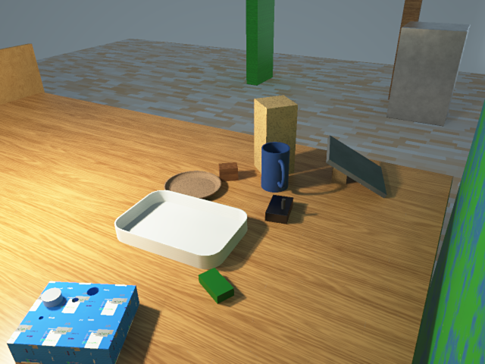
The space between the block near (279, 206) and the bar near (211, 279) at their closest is 201 millimeters.
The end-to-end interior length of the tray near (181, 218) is 250 millimeters.
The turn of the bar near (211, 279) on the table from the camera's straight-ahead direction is 34 degrees.
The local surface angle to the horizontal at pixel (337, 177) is 90 degrees.
